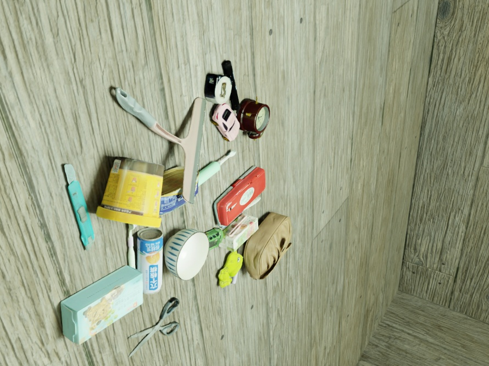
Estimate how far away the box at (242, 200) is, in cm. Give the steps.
Edge pixels: (214, 218), (265, 174)
Physical size ≈ 17.8 cm
Size in the image = sqrt((265 - 214)^2 + (218 - 174)^2) = 67 px
Focal length ≈ 500 px
Depth = focal length * physical size / size in the image = 500 * 17.8 / 67 = 132.8 cm
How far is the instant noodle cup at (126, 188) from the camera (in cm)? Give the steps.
Edge pixels: (96, 208), (161, 222)
Physical size ≈ 12.1 cm
Size in the image = sqrt((161 - 96)^2 + (222 - 208)^2) = 66 px
Depth = focal length * physical size / size in the image = 500 * 12.1 / 66 = 91.7 cm
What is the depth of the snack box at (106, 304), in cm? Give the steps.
Edge pixels: (61, 328), (142, 275)
Physical size ≈ 18.7 cm
Size in the image = sqrt((142 - 61)^2 + (328 - 275)^2) = 97 px
Depth = focal length * physical size / size in the image = 500 * 18.7 / 97 = 96.4 cm
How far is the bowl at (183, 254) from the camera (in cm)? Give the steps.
Edge pixels: (186, 229), (186, 280)
Physical size ≈ 11.6 cm
Size in the image = 280 - 229 = 51 px
Depth = focal length * physical size / size in the image = 500 * 11.6 / 51 = 113.7 cm
